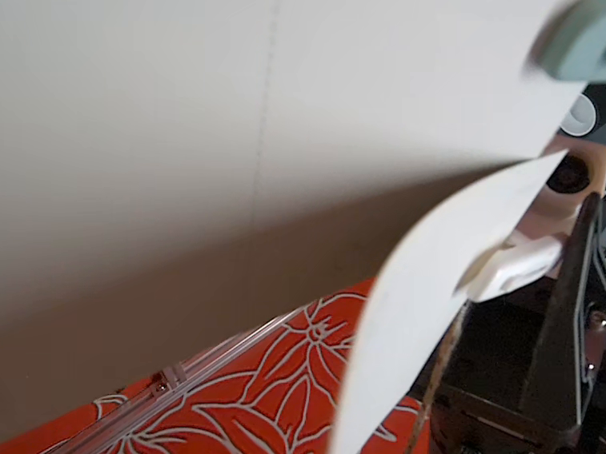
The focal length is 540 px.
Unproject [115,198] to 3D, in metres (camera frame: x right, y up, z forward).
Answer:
(-0.023, 0.003, 0.067)

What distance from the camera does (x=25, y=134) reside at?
5.6 centimetres

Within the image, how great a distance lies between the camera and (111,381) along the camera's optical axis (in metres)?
0.095

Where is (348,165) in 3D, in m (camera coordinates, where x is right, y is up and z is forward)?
(0.007, 0.009, 0.089)

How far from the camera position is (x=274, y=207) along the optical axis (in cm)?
8.6

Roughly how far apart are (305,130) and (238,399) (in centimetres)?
86.8

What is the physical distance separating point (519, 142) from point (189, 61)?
0.075m

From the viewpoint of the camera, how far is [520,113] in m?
0.105

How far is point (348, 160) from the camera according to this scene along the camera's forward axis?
0.088 m

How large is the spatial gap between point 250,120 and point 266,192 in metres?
0.013

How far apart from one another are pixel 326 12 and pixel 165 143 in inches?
0.94

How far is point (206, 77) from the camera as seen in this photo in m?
0.064

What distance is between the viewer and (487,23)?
0.084 meters

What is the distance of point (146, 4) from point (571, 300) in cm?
16.6

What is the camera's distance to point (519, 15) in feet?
0.286

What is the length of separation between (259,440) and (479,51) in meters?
0.845

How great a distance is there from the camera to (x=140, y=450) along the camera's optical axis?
83.5cm

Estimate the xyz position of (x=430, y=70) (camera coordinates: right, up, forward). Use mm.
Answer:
(19, 21, 85)
